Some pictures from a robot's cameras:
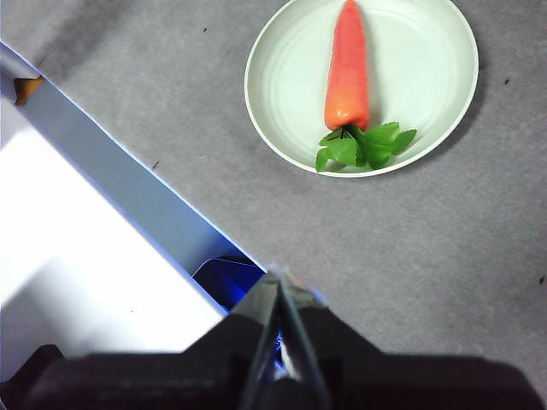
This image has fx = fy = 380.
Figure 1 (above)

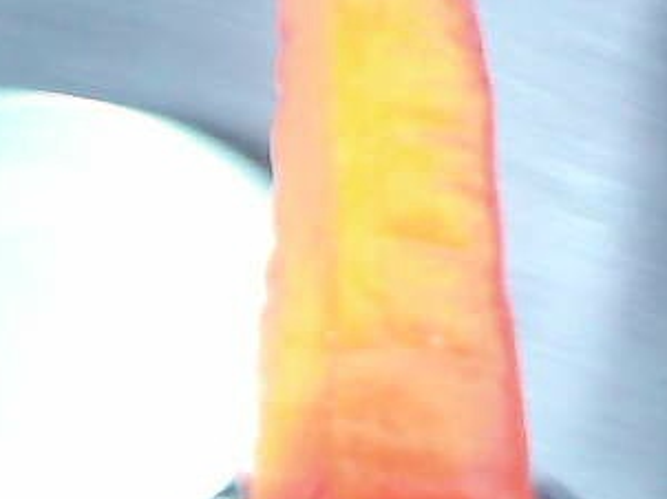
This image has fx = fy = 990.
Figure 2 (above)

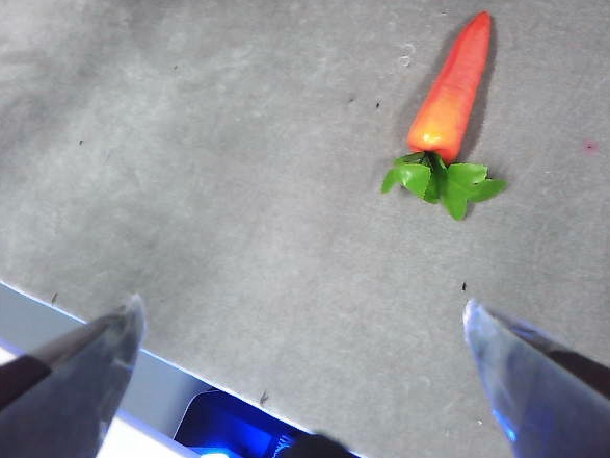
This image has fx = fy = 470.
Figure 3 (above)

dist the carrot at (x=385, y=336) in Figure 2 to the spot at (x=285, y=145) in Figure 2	3 centimetres
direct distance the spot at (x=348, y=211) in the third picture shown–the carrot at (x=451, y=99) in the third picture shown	11 centimetres
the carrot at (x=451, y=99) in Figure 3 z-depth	34 centimetres
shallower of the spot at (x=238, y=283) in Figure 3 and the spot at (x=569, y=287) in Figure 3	the spot at (x=569, y=287) in Figure 3
